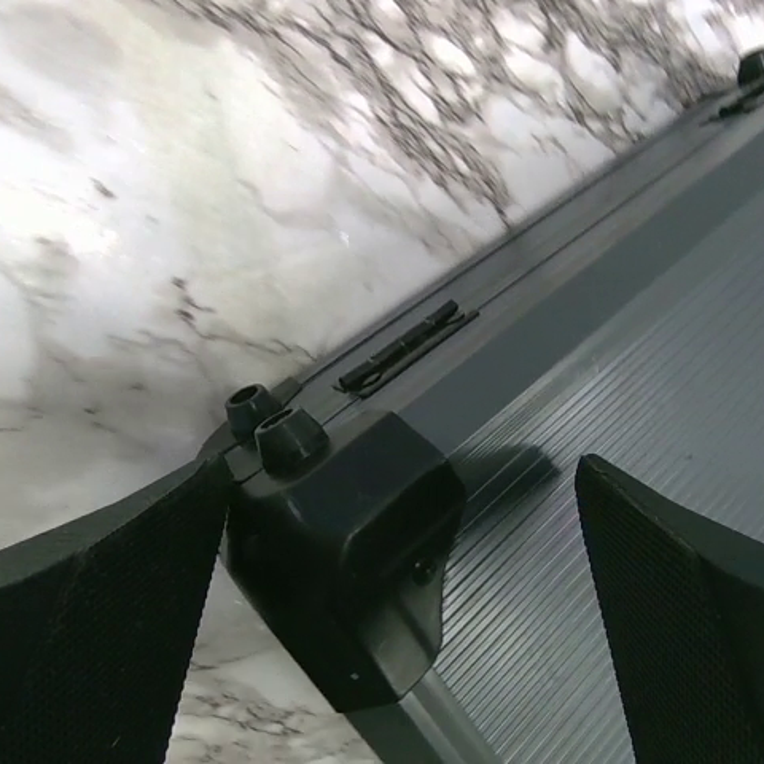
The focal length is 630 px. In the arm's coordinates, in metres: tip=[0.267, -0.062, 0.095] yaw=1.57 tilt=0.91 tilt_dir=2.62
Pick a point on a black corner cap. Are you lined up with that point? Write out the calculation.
Black corner cap: pixel (338, 557)
Where the gripper would land, going straight down: (401, 468)
Gap right in the picture: about -0.025 m
Gap up in the picture: about -0.011 m
Picture right, in the arm's axes = (cos(yaw), sin(yaw)) = (cos(1.57), sin(1.57)) = (0.001, 1.000)
Picture up, in the arm's axes = (-sin(yaw), cos(yaw)) = (-1.000, 0.001)
Move = gap right * picture right + gap up * picture up = -0.025 * (0.001, 1.000) + (-0.011) * (-1.000, 0.001) = (0.011, -0.025) m
Goal = tip + move = (0.267, -0.062) + (0.011, -0.025) = (0.278, -0.087) m
Length of the move = sqrt(0.011^2 + (-0.025)^2) = 0.027 m
Lined up (within 0.02 m)? 0.027 >= 0.02, so no
